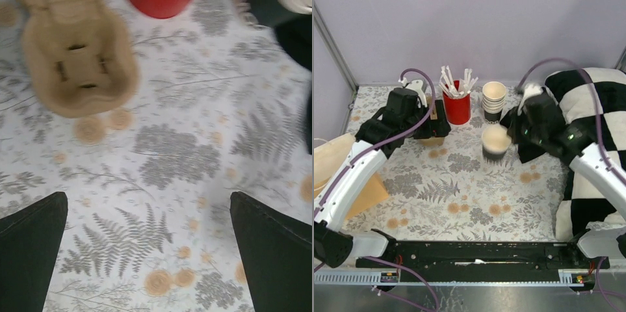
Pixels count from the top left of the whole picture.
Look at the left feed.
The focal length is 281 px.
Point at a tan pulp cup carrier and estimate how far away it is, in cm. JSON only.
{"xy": [79, 62], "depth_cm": 31.2}
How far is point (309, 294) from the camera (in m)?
0.075
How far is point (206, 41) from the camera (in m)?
0.386
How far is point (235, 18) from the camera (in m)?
0.394
